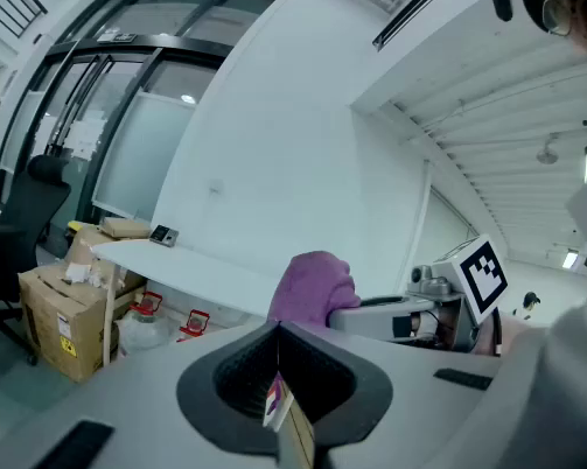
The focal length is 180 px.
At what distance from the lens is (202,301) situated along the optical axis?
864mm

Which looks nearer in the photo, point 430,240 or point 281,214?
point 281,214

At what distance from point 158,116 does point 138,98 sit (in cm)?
37.5

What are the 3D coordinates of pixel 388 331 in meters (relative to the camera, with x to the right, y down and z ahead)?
(0.093, 0.093, 0.148)

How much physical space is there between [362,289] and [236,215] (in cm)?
132.6

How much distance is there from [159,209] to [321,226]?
4.056 feet

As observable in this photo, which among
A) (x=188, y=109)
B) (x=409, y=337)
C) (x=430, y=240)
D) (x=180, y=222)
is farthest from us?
(x=430, y=240)

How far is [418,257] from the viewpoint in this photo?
1.925 meters

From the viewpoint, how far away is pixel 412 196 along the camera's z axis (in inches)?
68.82

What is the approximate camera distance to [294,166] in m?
1.317

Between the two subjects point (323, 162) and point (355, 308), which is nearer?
point (355, 308)

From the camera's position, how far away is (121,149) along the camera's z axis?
1157 mm

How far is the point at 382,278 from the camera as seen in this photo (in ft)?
5.515

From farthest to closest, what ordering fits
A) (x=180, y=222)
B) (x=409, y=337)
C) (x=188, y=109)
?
(x=188, y=109)
(x=180, y=222)
(x=409, y=337)

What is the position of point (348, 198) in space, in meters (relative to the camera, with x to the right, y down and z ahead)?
(0.471, -0.305, 1.478)

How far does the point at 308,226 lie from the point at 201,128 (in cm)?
111.2

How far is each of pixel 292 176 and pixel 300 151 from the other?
0.225m

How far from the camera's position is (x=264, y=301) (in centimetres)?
73.5

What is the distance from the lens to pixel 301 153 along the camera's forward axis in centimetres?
132.5

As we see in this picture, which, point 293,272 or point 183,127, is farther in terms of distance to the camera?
point 183,127

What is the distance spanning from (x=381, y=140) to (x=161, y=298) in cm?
218.4

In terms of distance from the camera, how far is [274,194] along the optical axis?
4.223ft

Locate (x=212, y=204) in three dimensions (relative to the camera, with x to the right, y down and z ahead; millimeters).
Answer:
(-570, -217, 1165)
